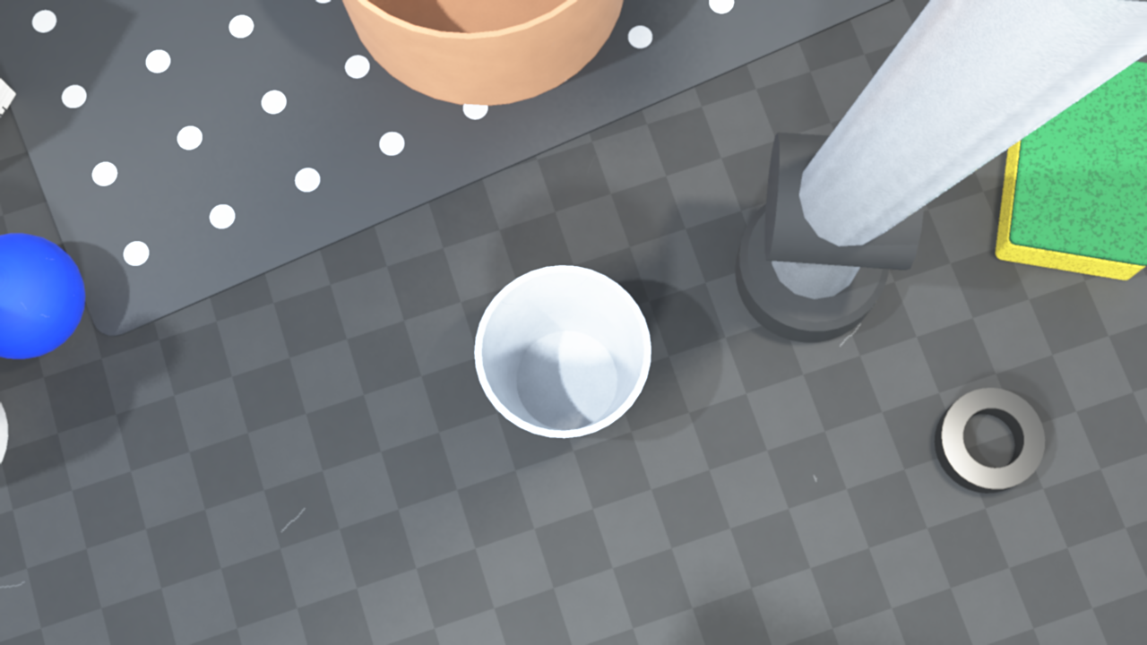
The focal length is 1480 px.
the sponge at (1082, 184) camera distance	0.788 m
depth at pixel (985, 279)	0.813 m
pixel (231, 362) range from camera	0.811 m
the cup at (563, 351) camera distance	0.804 m
pixel (780, 328) distance to camera	0.788 m
pixel (547, 64) depth (from camera)	0.805 m
